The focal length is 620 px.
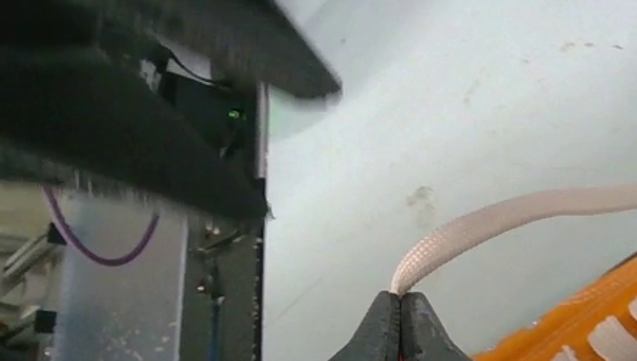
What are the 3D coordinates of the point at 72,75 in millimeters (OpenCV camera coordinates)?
(-65, -28, 178)

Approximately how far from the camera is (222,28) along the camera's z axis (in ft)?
0.43

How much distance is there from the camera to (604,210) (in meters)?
0.24

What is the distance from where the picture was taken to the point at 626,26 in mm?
264

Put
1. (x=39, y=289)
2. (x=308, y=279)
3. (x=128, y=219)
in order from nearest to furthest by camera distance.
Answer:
(x=308, y=279) < (x=128, y=219) < (x=39, y=289)

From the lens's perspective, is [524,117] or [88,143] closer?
[88,143]

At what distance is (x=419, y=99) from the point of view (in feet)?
1.21

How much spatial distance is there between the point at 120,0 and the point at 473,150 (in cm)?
22.9

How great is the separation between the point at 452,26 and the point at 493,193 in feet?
0.37

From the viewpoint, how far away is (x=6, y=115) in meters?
0.16

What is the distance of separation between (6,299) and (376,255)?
0.87 meters

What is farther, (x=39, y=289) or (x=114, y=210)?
(x=39, y=289)

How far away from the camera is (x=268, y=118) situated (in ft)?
1.71

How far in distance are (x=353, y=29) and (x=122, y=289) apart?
0.41 m

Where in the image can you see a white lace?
(594, 199)

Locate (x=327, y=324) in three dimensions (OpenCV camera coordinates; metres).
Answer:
(0.006, 0.091, 0.390)

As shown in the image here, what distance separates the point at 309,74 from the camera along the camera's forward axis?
14.0 centimetres

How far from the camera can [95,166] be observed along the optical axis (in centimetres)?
15.6
